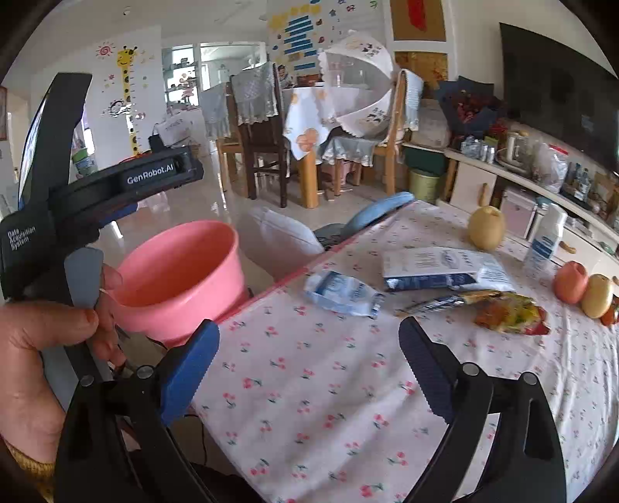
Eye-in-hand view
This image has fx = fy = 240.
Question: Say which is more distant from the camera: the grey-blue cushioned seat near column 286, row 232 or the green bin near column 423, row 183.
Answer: the green bin

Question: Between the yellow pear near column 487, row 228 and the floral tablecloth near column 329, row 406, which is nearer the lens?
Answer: the floral tablecloth

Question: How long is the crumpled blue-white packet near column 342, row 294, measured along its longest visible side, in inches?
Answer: 3.7 inches

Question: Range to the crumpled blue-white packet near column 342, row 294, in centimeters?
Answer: 27.0 centimeters

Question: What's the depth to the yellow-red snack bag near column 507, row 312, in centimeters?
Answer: 20.4 centimeters

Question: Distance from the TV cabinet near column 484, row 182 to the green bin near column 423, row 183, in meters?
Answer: 0.421 meters

